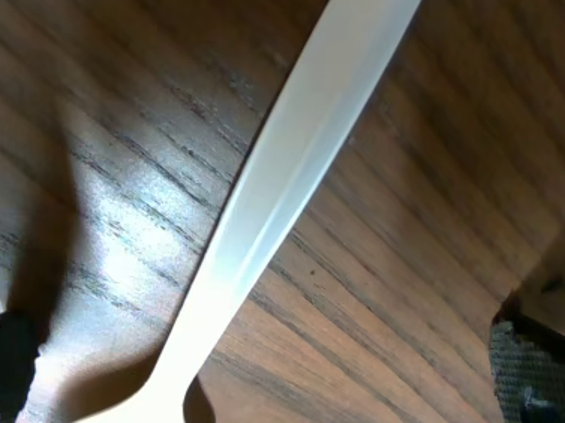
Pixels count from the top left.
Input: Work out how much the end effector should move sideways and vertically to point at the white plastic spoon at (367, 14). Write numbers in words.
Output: Right by sixteen millimetres; up by sixty-two millimetres
